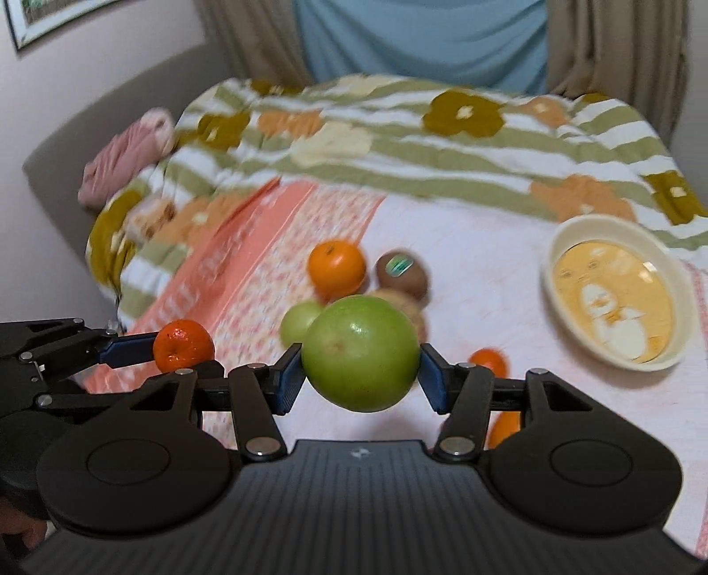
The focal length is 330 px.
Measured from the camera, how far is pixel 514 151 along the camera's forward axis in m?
0.749

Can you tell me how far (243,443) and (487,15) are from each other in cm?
158.4

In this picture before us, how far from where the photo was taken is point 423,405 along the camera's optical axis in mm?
254

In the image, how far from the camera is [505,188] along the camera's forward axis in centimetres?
67.8

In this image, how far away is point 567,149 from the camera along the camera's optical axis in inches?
27.84

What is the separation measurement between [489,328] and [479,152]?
0.645m

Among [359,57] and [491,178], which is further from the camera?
[359,57]

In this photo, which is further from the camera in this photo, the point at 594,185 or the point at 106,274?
the point at 106,274

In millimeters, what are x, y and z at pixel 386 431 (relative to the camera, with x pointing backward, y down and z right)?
(-244, 129, 23)

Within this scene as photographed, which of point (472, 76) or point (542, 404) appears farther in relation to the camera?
point (472, 76)

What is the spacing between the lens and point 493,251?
34.9cm

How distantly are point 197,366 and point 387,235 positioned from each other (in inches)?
11.01

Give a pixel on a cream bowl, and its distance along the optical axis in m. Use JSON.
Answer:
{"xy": [615, 305], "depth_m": 0.266}

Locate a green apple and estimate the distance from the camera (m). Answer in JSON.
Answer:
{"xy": [361, 354], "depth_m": 0.112}

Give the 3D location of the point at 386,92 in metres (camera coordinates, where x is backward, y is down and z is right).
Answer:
(-1.076, -0.655, 0.101)

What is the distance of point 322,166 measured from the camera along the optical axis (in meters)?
0.871

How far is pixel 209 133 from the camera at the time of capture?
1018mm

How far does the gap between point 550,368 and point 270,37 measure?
5.321ft

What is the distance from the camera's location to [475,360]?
244mm
